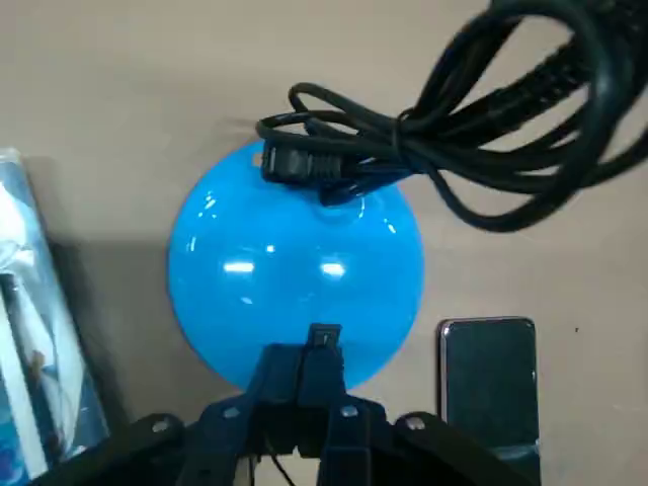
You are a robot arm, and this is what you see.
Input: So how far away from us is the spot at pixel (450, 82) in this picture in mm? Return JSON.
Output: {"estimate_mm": 94}
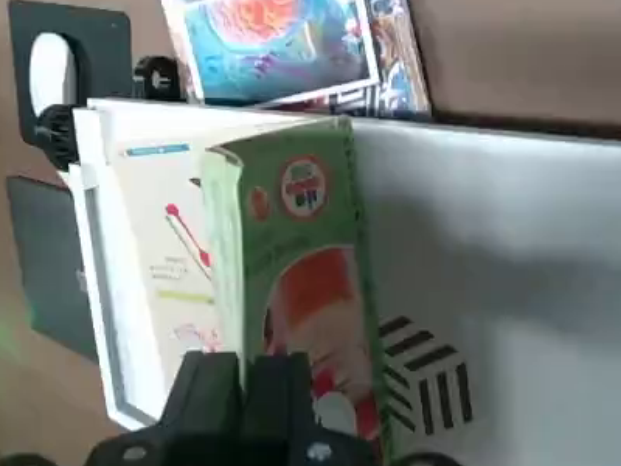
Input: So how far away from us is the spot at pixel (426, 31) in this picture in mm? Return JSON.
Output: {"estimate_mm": 374}
